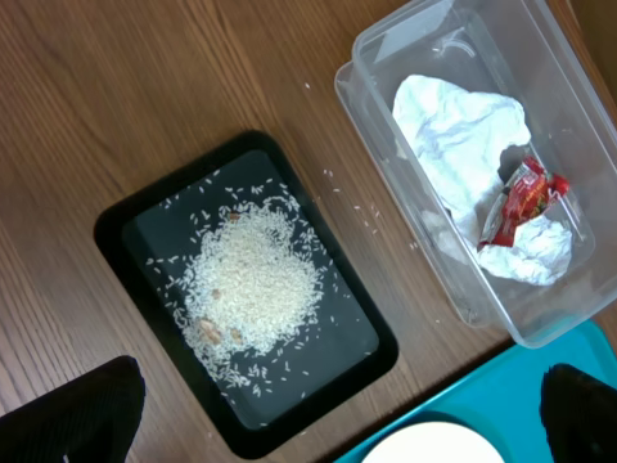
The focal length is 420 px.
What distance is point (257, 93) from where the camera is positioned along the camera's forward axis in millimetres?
439

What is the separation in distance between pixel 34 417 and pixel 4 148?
440 millimetres

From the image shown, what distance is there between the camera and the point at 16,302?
415 mm

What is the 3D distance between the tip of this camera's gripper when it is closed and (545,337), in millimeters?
327

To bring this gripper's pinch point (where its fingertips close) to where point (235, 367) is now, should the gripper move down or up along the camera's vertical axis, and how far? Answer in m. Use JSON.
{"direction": "down", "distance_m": 0.103}

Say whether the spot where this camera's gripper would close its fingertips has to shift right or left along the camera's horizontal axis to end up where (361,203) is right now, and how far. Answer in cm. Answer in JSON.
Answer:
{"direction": "right", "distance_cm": 5.0}

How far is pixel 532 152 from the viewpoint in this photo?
45.3 centimetres

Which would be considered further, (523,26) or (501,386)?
(501,386)

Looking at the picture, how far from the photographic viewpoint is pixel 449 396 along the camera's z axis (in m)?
0.45

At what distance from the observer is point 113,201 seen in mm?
424

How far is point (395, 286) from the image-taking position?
0.45m

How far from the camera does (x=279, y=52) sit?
0.44 meters

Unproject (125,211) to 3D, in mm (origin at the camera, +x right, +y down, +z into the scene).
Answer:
(-177, -19, 423)

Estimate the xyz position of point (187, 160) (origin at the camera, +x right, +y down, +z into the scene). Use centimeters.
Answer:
(-12.1, -7.1, 43.1)

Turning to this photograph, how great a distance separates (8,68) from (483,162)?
0.48 meters

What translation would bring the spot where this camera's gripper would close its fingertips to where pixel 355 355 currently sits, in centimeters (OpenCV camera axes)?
(4.3, 9.7, 34.4)

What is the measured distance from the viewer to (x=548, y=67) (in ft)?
1.27

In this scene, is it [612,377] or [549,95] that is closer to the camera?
[549,95]

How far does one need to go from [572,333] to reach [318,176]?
0.35 meters

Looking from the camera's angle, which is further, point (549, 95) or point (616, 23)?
point (616, 23)

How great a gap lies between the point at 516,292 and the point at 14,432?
47.5 cm

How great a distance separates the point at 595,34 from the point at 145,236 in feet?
1.84

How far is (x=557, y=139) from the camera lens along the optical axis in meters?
0.43

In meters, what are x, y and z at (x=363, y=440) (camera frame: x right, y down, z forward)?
(0.058, 0.222, 0.437)

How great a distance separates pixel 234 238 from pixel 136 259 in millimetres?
95
